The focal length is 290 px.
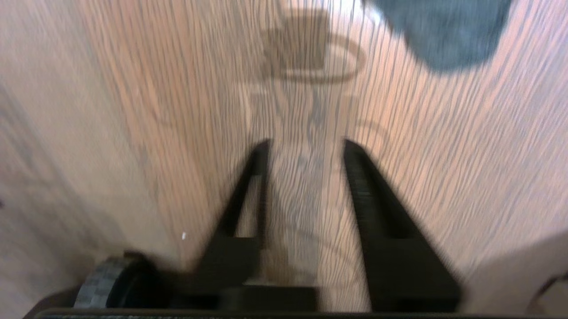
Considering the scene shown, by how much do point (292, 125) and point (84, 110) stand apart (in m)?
0.258

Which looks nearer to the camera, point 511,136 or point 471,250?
point 511,136

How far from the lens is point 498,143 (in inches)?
12.61

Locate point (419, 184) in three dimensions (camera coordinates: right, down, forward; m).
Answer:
(0.174, 0.037, 0.364)

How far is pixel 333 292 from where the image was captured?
52.2 cm

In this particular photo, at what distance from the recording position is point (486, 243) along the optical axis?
412 millimetres

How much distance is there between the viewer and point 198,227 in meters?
0.454

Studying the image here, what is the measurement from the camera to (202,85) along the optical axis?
318mm

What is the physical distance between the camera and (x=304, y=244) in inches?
17.80

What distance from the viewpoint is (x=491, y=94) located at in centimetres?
29.0

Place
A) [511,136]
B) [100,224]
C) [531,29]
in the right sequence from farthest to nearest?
[100,224], [511,136], [531,29]

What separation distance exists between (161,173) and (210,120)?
0.121 m

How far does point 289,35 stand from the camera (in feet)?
0.917

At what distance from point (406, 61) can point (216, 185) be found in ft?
0.916

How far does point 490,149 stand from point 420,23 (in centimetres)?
18.7

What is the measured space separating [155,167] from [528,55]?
0.442 meters

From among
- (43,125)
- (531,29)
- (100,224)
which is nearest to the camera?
(531,29)

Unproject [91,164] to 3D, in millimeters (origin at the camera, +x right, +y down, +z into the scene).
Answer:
(-271, 13, 402)

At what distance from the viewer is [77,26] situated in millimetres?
296

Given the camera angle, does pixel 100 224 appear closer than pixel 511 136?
No

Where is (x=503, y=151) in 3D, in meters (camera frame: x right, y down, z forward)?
(0.255, -0.005, 0.325)

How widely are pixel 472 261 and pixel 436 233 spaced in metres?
0.094

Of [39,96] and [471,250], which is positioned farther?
[471,250]
